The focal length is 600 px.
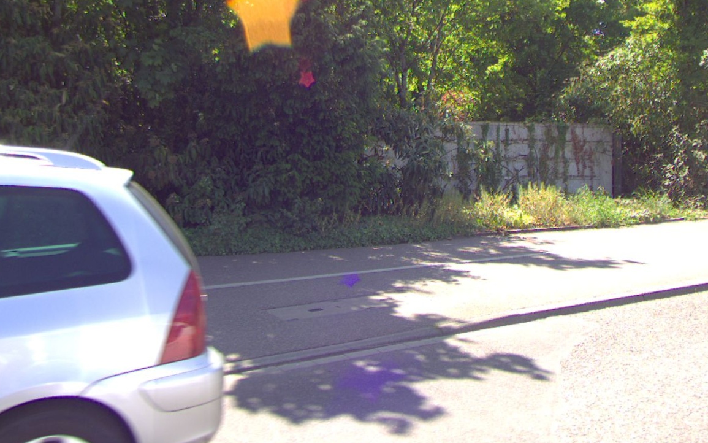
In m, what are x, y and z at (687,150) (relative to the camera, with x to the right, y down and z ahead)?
(9.68, -2.02, 17.91)

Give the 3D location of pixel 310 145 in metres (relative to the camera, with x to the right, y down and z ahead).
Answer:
(-0.79, -1.32, 10.87)

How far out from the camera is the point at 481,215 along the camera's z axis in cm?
1226

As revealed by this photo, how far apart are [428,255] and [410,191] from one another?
15.0 ft

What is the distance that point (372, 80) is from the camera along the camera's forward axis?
42.3 feet

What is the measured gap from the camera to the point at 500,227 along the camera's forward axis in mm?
11620

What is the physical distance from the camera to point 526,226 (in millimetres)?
11954

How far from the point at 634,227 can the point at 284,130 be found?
7.26m

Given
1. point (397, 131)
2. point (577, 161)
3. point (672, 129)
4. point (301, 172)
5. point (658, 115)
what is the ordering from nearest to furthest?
point (301, 172)
point (397, 131)
point (672, 129)
point (577, 161)
point (658, 115)

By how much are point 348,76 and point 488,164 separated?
401 inches

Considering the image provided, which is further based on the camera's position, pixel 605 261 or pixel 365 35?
pixel 365 35

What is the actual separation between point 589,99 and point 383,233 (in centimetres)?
1540

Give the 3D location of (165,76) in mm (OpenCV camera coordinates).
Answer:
(-2881, -2121, 8941)

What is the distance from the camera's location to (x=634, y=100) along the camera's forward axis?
21.2 meters

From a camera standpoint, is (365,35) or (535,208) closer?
(365,35)

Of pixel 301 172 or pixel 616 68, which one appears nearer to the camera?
pixel 301 172

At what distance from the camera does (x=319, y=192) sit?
1053 cm

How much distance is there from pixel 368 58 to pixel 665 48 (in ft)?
57.4

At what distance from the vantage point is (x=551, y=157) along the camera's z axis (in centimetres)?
2046

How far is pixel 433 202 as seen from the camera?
450 inches

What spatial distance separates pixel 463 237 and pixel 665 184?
11.0 metres

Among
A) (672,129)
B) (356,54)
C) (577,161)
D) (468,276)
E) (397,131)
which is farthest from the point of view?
(577,161)

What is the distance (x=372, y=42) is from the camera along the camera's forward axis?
10128 mm
